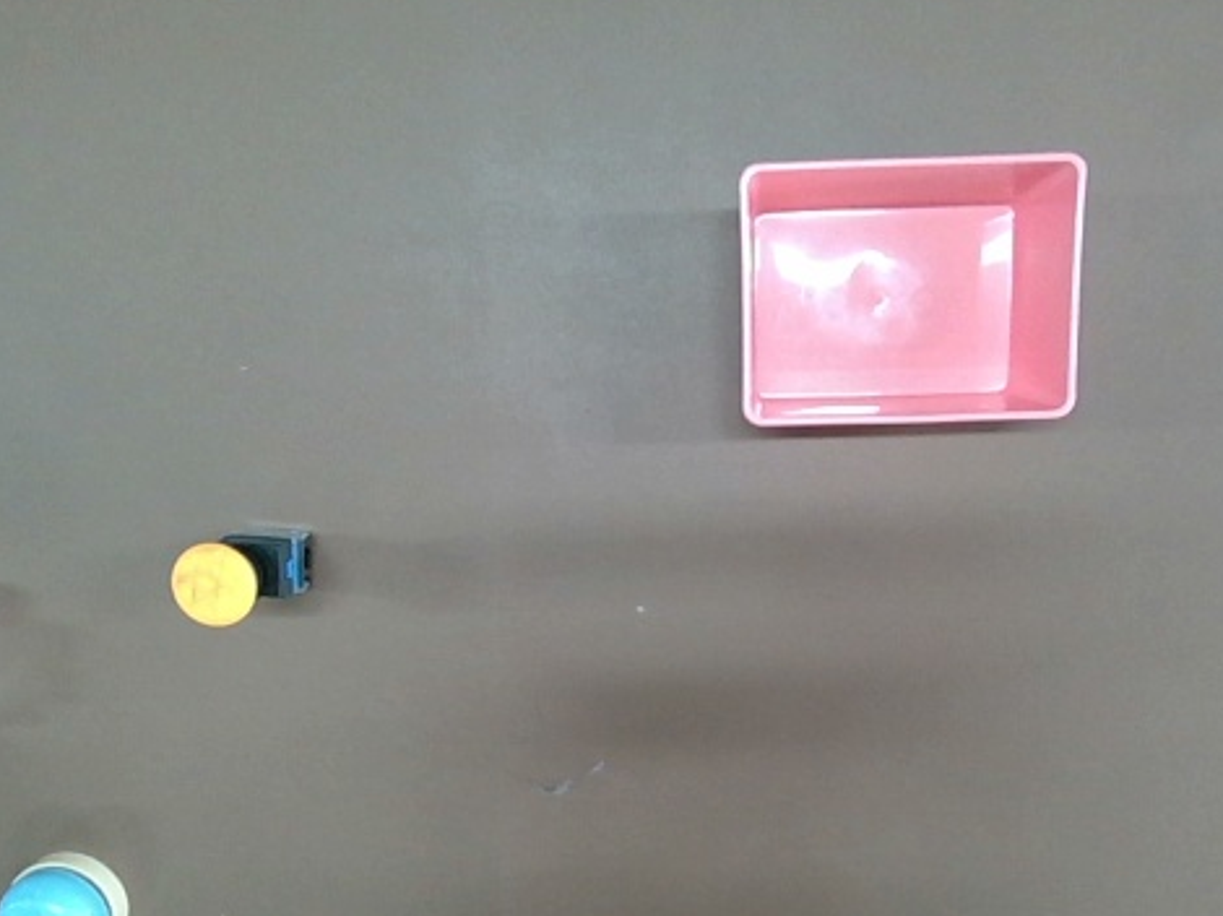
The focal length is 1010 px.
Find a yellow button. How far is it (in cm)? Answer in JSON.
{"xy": [214, 579], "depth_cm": 45.5}
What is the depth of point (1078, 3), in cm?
46.7
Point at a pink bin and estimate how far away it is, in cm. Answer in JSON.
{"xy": [906, 284], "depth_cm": 49.5}
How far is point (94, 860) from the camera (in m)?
0.574
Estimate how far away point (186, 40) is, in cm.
48.3
